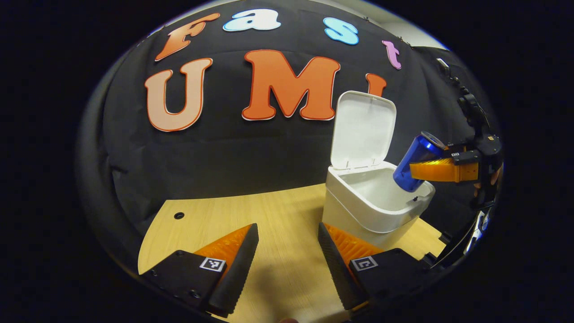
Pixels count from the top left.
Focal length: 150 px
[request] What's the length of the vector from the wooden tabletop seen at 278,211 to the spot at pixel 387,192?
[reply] 37.9 centimetres.
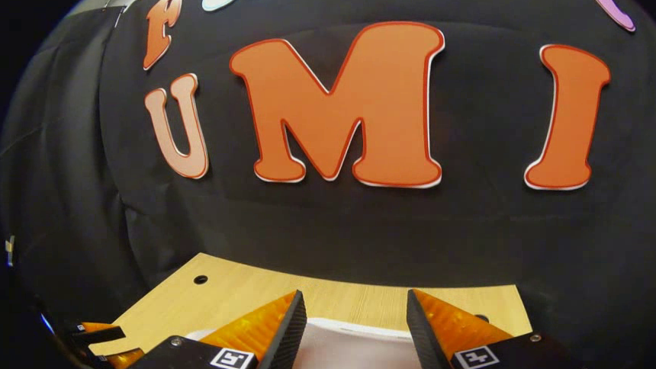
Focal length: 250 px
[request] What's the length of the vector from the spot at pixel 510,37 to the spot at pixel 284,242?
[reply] 64.7 centimetres.
